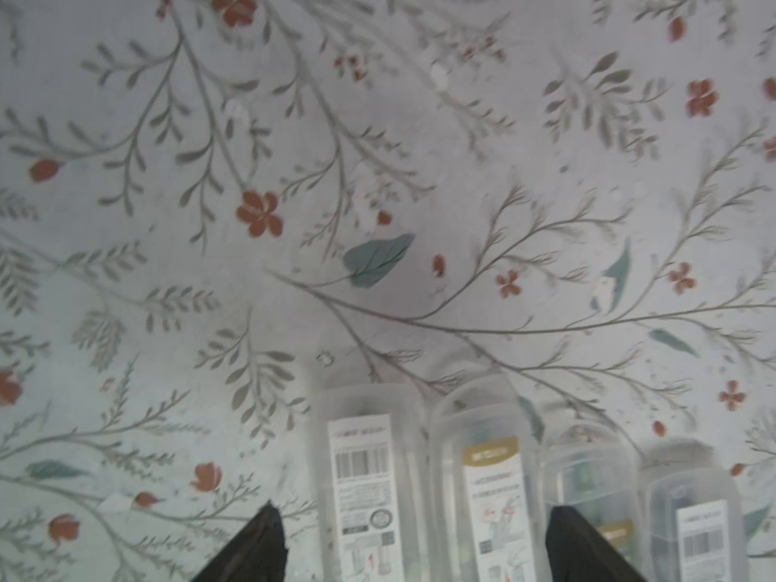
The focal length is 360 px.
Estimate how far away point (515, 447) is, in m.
0.151
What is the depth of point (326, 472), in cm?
14.5
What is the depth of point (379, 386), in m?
0.158
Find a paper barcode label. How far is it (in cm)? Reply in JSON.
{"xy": [704, 549], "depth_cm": 16.0}
